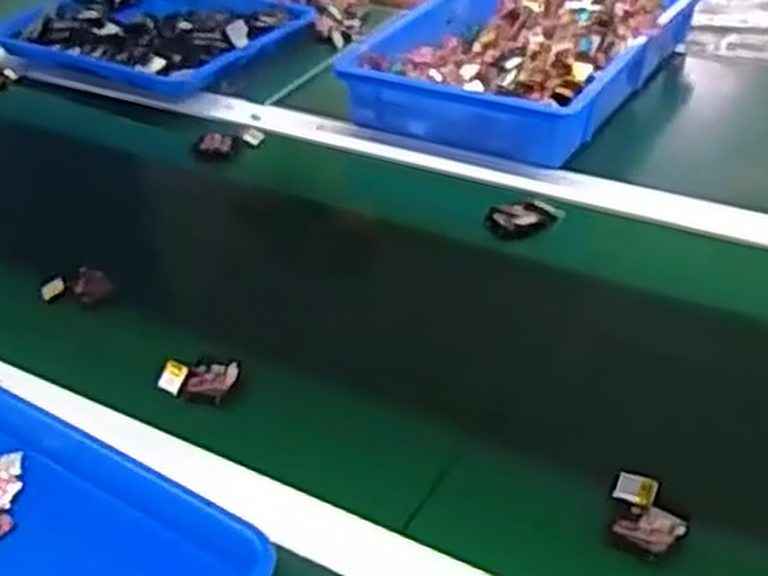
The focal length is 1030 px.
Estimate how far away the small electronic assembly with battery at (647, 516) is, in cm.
59.5
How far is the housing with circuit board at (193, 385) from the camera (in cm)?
73.9
